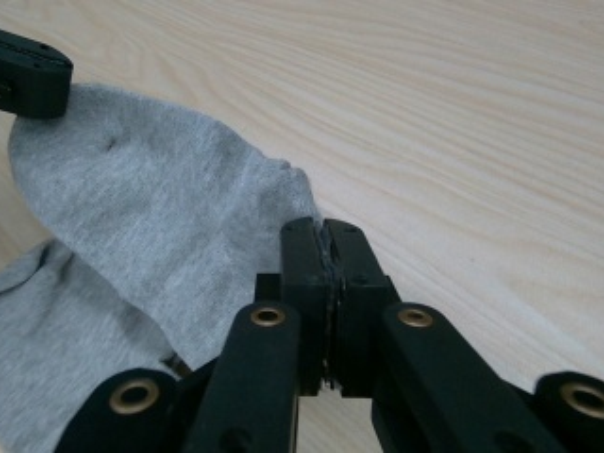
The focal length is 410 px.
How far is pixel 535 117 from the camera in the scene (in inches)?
8.87

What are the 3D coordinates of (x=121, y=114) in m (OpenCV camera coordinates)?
(-0.076, -0.047, 0.167)

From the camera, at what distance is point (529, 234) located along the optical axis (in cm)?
18.8

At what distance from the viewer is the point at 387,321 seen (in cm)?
7.0

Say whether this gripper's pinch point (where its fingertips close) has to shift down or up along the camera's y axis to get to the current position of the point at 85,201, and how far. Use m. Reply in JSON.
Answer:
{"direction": "up", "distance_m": 0.019}

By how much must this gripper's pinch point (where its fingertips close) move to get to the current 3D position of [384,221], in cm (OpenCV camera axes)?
(3.6, -1.1, 8.7)

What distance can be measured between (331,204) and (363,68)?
10.5cm

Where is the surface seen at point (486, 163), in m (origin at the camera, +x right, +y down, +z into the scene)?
(0.093, -0.032, 0.212)

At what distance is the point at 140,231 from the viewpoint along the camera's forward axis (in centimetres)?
16.4

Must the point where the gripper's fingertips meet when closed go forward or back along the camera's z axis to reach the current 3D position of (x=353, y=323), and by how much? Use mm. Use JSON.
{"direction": "back", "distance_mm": 37}

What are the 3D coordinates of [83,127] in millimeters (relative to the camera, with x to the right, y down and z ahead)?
(-92, -42, 168)

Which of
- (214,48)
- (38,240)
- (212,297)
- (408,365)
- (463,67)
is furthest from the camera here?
(214,48)

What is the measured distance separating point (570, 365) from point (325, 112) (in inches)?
6.72

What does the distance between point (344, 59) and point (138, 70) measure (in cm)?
14.4

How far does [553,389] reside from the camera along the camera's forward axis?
2.31 inches

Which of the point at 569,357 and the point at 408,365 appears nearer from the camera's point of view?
the point at 408,365

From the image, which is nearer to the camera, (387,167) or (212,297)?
(212,297)

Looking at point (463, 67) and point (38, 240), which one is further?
point (463, 67)

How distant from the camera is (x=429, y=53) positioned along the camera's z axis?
26.2 centimetres

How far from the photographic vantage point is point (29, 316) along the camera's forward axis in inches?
7.20

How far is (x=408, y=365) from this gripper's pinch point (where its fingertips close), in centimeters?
5.4

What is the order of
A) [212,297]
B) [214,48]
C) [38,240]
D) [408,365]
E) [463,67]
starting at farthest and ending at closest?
[214,48]
[463,67]
[38,240]
[212,297]
[408,365]

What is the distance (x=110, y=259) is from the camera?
0.533 ft

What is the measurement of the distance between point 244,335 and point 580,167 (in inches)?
8.16

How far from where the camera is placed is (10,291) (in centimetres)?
18.8

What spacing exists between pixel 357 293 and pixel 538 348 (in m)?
0.125

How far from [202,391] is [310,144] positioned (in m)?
0.182
